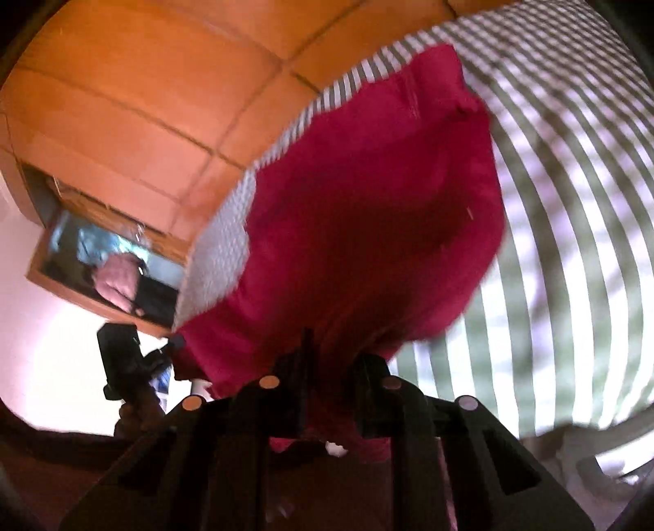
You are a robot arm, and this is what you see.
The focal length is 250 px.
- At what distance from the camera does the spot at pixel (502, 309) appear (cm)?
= 12.4
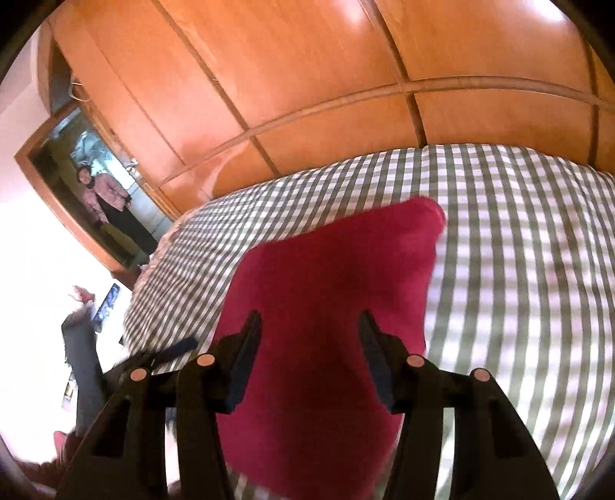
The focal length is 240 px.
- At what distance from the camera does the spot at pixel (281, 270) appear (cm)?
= 22.0
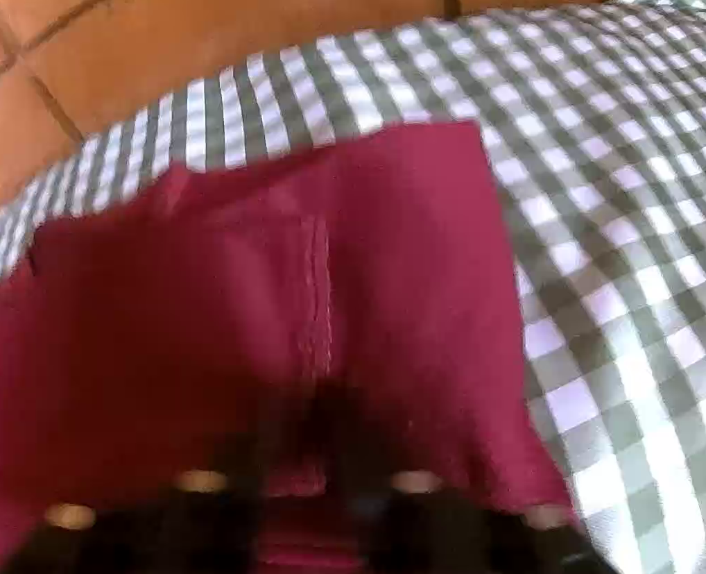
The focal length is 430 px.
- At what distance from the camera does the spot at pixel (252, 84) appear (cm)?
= 28.7
